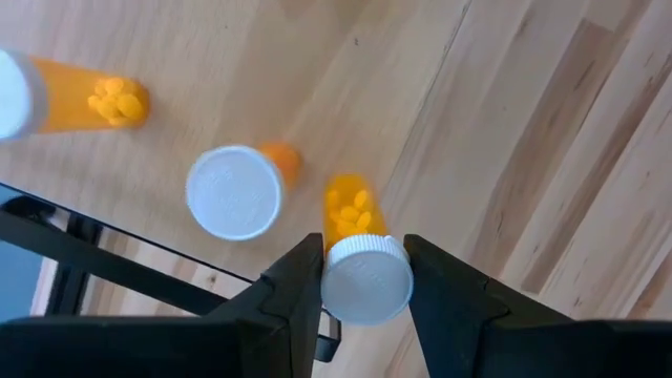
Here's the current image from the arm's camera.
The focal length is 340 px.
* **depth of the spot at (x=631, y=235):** 31 centimeters
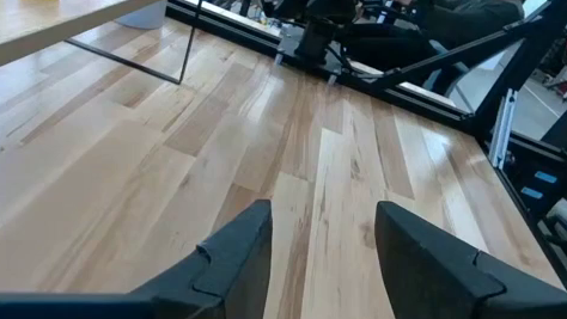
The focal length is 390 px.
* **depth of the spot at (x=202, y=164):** 40 centimeters
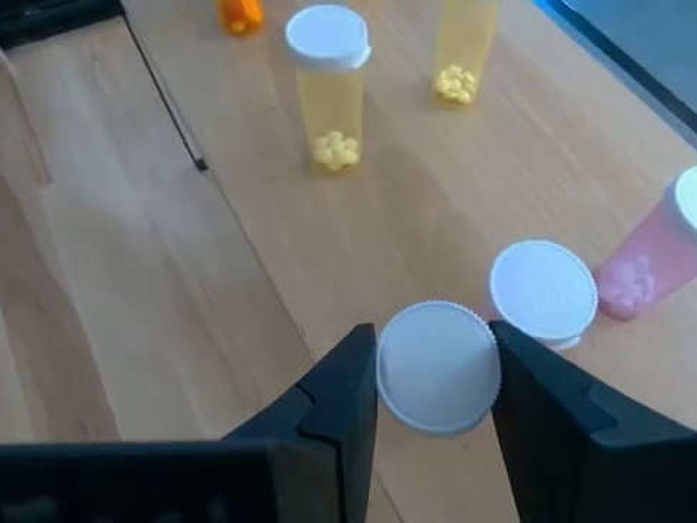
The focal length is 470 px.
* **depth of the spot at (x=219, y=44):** 24 centimeters
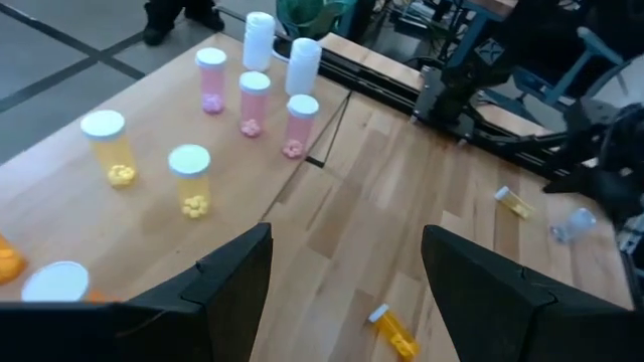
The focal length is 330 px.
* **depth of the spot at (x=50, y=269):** 16 centimeters
